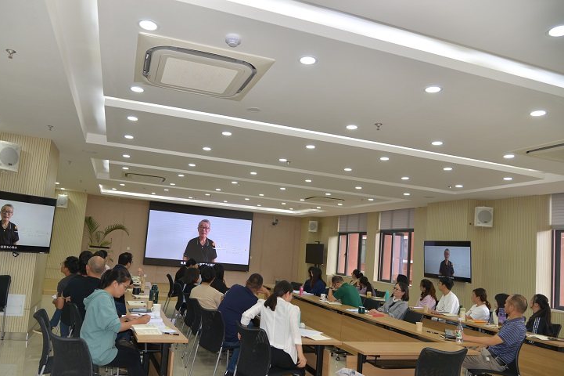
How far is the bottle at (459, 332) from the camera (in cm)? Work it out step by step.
Opposite edges: (459, 319), (460, 342)
Physical span ≈ 23.9 cm
Span in pixels = √((460 - 459)² + (342 - 319)²) = 23 px
Focal length ≈ 420 px
Depth = focal length × physical span / span in pixels = 420 × 23.9 / 23 = 436.4 cm
